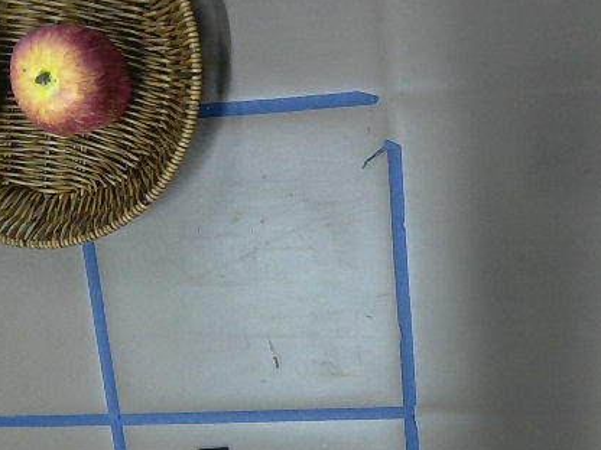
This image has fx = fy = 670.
(1) Hey, can you tell me if the apple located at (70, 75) is narrower than 5 cm? Answer yes or no.
Solution: no
(2) Which way must the apple move to be centred horizontally in the photo, right or left?
Solution: right
